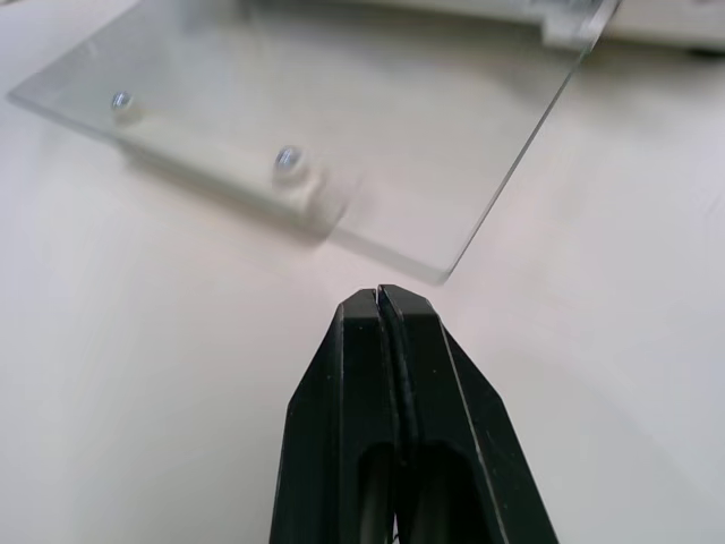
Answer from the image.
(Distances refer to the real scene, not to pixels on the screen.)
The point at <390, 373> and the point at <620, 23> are 18.4 centimeters apart.
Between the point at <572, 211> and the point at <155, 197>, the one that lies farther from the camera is the point at <155, 197>.
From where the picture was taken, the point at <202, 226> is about 19.6 centimeters away.
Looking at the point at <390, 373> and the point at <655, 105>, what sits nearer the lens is the point at <390, 373>.
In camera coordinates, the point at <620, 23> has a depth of 17.4 centimeters.
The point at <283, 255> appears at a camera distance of 17.6 centimeters.
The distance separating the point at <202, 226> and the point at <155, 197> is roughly 3.8 centimeters.
